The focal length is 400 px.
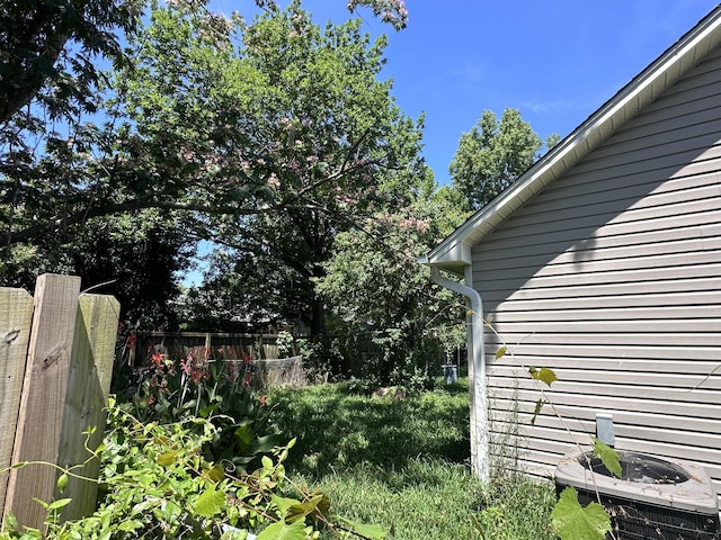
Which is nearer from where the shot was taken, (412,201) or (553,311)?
(553,311)

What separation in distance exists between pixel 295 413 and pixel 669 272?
19.8 feet

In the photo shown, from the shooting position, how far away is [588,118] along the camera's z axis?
3.79 meters

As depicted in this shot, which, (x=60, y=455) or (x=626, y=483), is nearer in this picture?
(x=60, y=455)

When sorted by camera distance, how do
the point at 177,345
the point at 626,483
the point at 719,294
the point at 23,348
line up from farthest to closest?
the point at 177,345 > the point at 719,294 > the point at 626,483 > the point at 23,348

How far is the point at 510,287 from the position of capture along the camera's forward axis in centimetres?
436

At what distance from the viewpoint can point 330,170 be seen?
6.27 meters

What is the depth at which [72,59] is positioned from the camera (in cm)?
470

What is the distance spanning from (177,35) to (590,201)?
13925mm

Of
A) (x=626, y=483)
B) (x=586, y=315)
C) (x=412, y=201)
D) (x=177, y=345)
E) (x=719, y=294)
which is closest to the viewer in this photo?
(x=626, y=483)

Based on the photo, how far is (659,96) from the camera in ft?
12.2

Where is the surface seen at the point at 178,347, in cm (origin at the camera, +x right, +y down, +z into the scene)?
(-397, 168, 866)

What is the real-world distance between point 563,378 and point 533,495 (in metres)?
1.12

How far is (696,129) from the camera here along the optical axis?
3.53 m

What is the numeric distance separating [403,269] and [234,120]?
5.21 meters

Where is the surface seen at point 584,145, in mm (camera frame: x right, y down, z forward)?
(2232, -1242, 3963)

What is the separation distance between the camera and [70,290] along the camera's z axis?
105 cm

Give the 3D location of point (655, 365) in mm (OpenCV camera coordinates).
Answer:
(2568, 830, 3461)

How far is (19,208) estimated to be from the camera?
5895 mm

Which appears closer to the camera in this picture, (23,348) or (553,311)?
(23,348)

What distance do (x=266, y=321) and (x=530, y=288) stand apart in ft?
45.4

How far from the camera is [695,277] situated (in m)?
3.38

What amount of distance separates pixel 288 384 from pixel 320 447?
6.15 metres
